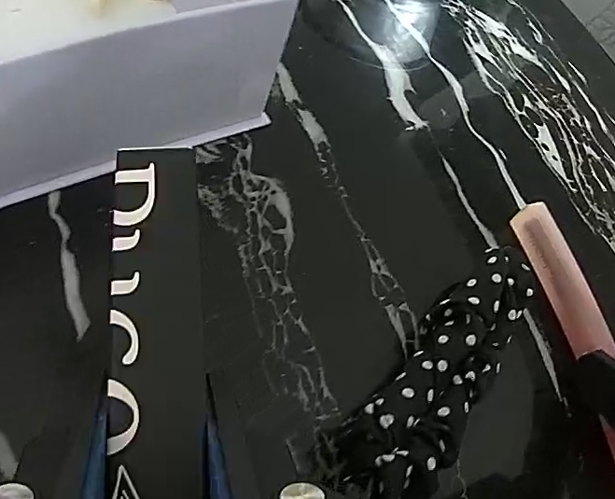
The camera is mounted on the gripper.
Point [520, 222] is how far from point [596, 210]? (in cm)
~6.4 cm.

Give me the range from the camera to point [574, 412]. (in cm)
~19.0 cm.

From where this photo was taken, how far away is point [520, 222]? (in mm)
~216 mm.

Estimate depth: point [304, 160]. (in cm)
~20.6 cm.

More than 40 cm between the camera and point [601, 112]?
No.

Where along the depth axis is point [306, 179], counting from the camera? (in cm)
~20.1 cm.

